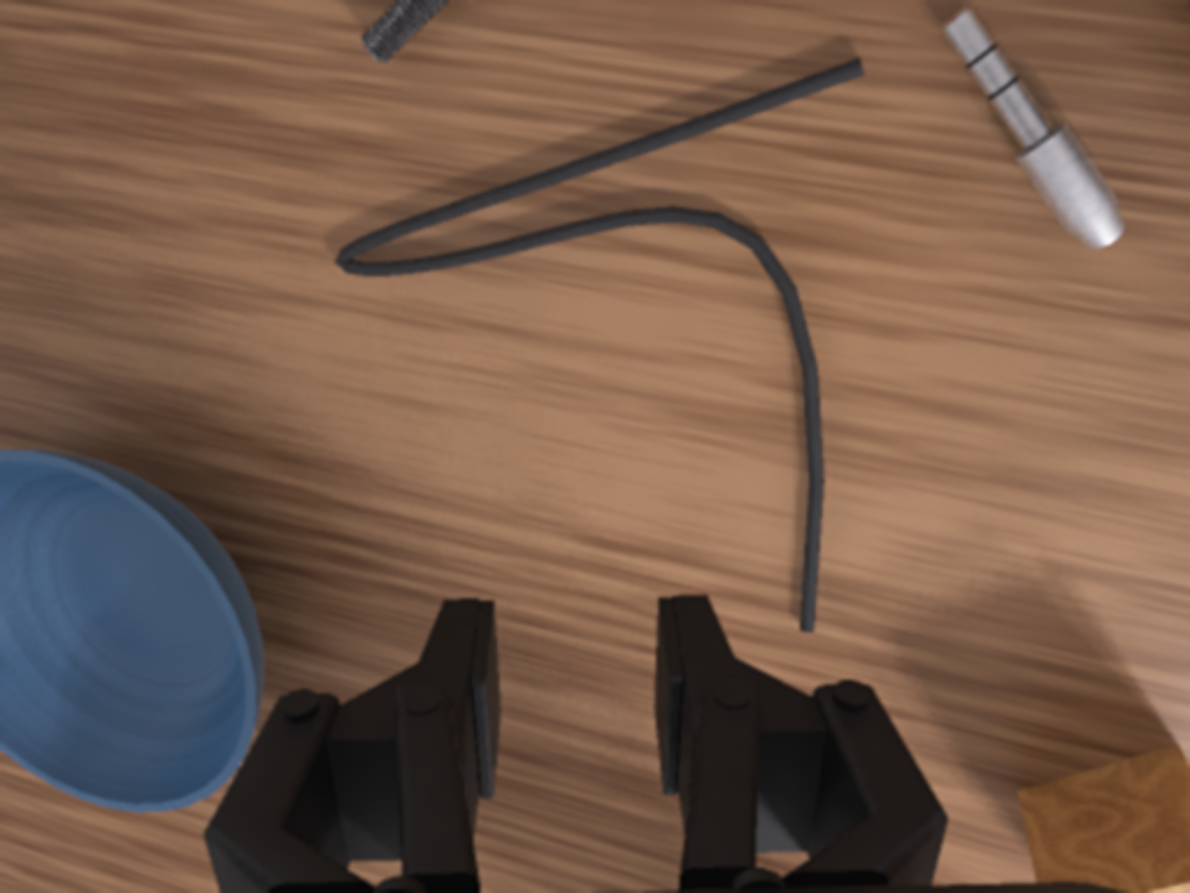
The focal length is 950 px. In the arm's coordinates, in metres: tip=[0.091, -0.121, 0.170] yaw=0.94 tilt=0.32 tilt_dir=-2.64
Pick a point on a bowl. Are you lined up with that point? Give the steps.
Bowl: at (119, 638)
Where the gripper would land: (689, 437)
Gap right in the image ≈ -0.182 m
Gap up in the image ≈ -0.086 m
Image right, in the arm's axes = (cos(yaw), sin(yaw)) = (cos(0.94), sin(0.94)) = (0.590, 0.808)
Image up, in the arm's axes = (-sin(yaw), cos(yaw)) = (-0.808, 0.590)
Move = gap right × image right + gap up × image up = -0.182 × (0.590, 0.808) + (-0.086) × (-0.808, 0.590) = (-0.038, -0.198) m
Target = tip + move = (0.091, -0.121) + (-0.038, -0.198) = (0.053, -0.319) m
Length of the move = √((-0.038)² + (-0.198)²) = 0.202 m
Lined up (within 0.02 m)? 0.202 ≥ 0.02, so no
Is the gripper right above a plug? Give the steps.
Plug: at (1040, 140)
Where the gripper would land: (689, 437)
Gap right in the image ≈ 0.068 m
Gap up in the image ≈ 0.071 m
Image right, in the arm's axes = (cos(yaw), sin(yaw)) = (cos(0.94), sin(0.94)) = (0.590, 0.808)
Image up, in the arm's axes = (-sin(yaw), cos(yaw)) = (-0.808, 0.590)
Move = gap right × image right + gap up × image up = 0.068 × (0.590, 0.808) + 0.071 × (-0.808, 0.590) = (-0.017, 0.097) m
Target = tip + move = (0.091, -0.121) + (-0.017, 0.097) = (0.074, -0.024) m
Length of the move = √((-0.017)² + 0.097²) = 0.098 m
Lined up (within 0.02 m)? 0.098 ≥ 0.02, so no
